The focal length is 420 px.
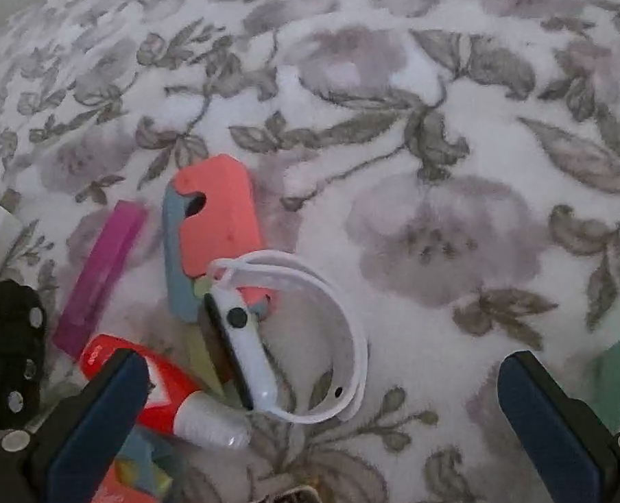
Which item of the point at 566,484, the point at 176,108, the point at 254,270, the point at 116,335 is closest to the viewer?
the point at 566,484

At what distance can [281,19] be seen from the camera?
246 mm

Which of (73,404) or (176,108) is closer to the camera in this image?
(73,404)

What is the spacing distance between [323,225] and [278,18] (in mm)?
163

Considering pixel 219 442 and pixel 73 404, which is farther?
pixel 219 442

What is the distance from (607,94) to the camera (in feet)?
0.498

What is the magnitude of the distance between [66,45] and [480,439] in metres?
0.460

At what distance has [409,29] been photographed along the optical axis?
0.188 metres

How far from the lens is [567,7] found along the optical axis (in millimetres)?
192

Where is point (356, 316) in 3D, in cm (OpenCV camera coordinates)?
(1.6, 2.3, 14.9)

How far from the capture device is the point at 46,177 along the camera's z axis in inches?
9.02

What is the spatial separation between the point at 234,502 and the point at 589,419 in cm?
11.9

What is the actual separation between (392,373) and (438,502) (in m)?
0.049

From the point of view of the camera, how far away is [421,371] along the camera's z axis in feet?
0.446

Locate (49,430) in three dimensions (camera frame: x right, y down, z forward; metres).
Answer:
(-0.054, 0.038, 0.069)

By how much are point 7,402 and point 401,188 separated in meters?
0.198

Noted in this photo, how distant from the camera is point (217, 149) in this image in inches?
8.09

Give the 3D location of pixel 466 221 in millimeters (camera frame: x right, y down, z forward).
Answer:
(60, -11, 154)

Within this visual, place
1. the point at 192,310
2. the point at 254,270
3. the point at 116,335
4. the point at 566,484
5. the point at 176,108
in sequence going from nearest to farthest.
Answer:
the point at 566,484
the point at 254,270
the point at 192,310
the point at 116,335
the point at 176,108

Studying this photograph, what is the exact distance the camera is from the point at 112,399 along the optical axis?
0.087 m

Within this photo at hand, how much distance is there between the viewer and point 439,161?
6.63 inches

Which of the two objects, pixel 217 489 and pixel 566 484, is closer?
pixel 566 484

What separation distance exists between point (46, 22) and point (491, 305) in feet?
1.891
